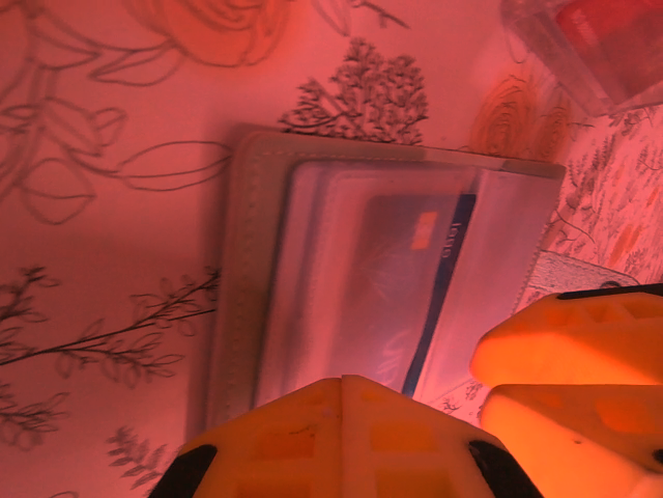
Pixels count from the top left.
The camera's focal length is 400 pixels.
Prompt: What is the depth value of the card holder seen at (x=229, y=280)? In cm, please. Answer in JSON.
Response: {"estimate_cm": 8.5}

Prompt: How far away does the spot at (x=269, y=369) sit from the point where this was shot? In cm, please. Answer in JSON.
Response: {"estimate_cm": 10.1}

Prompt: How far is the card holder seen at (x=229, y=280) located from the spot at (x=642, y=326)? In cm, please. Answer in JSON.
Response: {"estimate_cm": 11.5}

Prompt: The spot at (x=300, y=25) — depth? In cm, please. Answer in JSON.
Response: {"estimate_cm": 7.5}

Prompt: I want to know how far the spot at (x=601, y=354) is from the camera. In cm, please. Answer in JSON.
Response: {"estimate_cm": 11.7}

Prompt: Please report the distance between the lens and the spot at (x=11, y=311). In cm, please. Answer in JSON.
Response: {"estimate_cm": 6.2}

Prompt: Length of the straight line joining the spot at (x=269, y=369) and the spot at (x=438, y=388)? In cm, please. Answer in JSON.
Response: {"estimate_cm": 8.9}

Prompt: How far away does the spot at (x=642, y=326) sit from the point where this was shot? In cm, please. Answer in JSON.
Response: {"estimate_cm": 11.4}

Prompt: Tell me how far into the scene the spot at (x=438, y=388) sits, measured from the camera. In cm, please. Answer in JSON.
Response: {"estimate_cm": 16.3}

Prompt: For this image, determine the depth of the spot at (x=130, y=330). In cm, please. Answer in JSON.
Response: {"estimate_cm": 7.6}

